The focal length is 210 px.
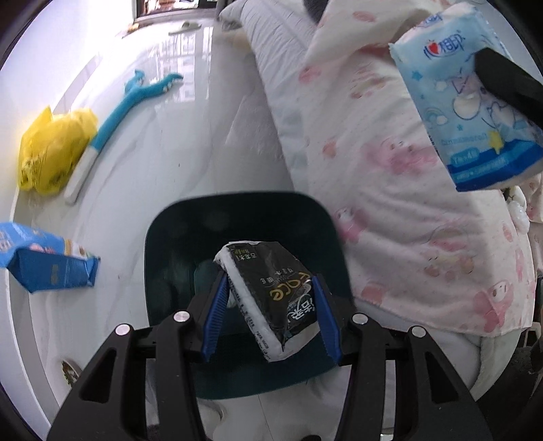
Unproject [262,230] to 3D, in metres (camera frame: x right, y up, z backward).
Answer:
(-0.012, -0.010, -0.342)

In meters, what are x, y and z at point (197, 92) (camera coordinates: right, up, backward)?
(-0.276, 0.504, -0.645)

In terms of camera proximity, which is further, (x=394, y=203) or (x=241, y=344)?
(x=241, y=344)

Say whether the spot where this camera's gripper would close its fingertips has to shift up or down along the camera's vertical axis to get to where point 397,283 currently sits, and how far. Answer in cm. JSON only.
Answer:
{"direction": "down", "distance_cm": 2.3}

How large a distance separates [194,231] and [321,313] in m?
0.23

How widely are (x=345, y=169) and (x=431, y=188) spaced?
4.18 inches

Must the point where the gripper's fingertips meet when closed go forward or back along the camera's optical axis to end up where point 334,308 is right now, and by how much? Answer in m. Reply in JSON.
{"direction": "back", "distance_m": 0.045}

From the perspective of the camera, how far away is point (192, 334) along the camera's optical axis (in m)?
0.07

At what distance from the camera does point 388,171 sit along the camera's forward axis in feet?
0.60

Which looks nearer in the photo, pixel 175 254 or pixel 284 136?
pixel 175 254

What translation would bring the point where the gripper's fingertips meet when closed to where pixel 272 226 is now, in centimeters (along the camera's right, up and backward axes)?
(0.4, 3.3, -19.7)

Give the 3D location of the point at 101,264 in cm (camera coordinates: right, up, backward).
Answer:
(-42.5, -9.9, -39.2)

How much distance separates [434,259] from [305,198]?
0.16 metres

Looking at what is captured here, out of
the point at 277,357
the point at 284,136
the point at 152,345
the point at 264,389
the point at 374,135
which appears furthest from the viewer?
the point at 284,136

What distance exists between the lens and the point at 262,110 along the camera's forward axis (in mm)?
673

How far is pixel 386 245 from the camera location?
7.41 inches

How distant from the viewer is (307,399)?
396 millimetres

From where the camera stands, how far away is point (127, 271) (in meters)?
0.41

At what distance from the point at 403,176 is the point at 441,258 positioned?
86 millimetres

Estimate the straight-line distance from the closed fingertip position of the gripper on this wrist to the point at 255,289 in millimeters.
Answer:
22

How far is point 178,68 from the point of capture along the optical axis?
684mm

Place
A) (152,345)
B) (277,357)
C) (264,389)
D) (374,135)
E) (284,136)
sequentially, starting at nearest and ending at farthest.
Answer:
(152,345) < (277,357) < (264,389) < (374,135) < (284,136)

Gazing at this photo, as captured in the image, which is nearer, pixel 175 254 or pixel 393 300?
pixel 393 300

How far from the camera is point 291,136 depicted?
35.4 cm

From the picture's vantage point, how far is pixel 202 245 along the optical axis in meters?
0.35

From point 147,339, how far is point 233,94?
0.82 meters

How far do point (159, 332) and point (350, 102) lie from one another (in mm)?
277
